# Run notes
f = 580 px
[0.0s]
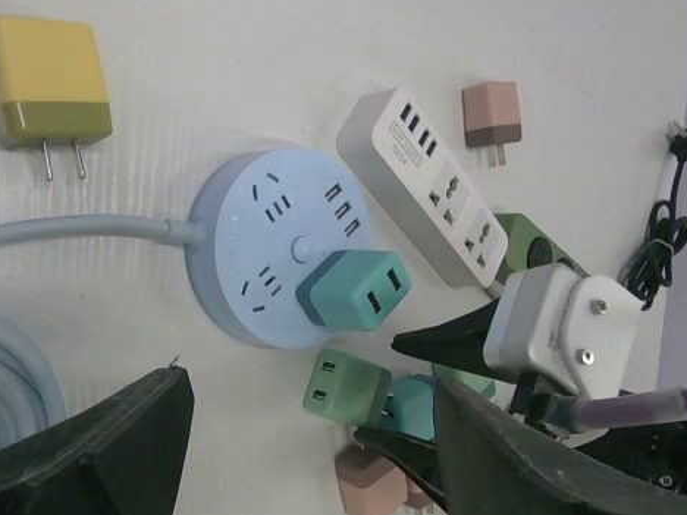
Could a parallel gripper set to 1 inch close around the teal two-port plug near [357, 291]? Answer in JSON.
{"value": false}
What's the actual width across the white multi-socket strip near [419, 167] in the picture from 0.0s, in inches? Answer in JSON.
{"value_in": 2.2}
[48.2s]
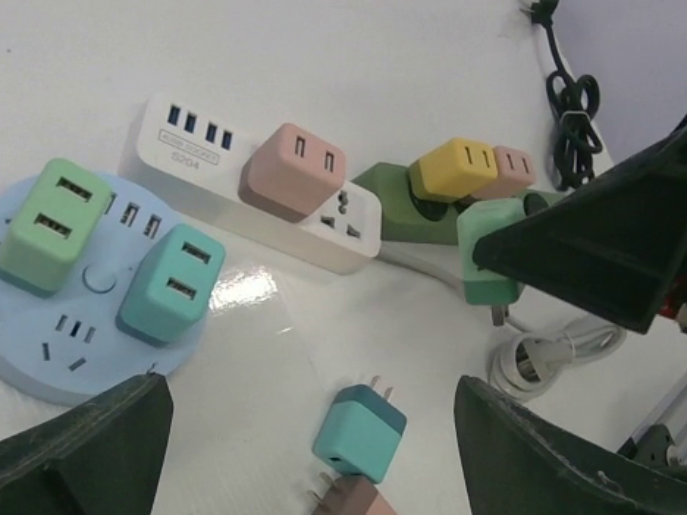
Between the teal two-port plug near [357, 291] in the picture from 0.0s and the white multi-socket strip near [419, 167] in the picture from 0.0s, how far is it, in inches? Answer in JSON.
{"value_in": 4.9}
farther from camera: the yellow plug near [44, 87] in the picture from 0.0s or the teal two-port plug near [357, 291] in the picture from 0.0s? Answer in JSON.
{"value": "teal two-port plug"}
